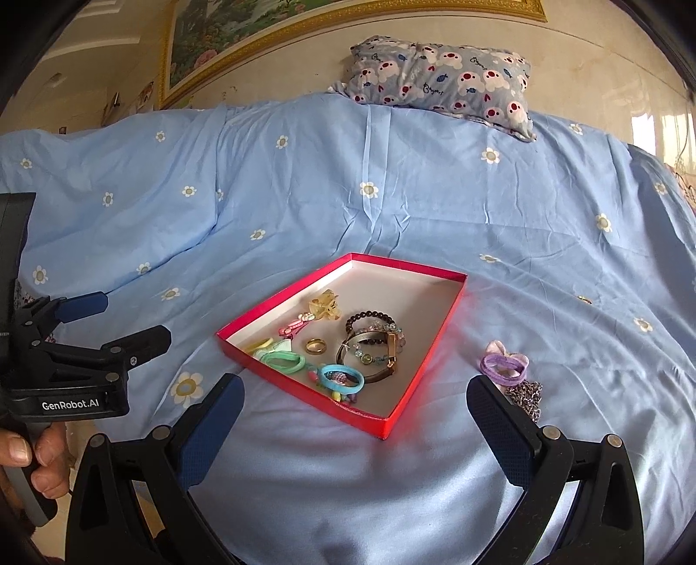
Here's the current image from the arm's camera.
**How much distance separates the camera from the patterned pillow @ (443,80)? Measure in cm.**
Roughly 47.7 cm.

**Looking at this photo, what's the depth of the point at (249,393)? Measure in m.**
Roughly 0.232 m.

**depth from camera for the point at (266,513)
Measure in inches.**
Roughly 4.8 in.

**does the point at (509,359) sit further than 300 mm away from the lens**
No.

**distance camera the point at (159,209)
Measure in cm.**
Roughly 65.3 cm.

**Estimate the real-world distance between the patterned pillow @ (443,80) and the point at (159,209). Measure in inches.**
Roughly 35.4 in.

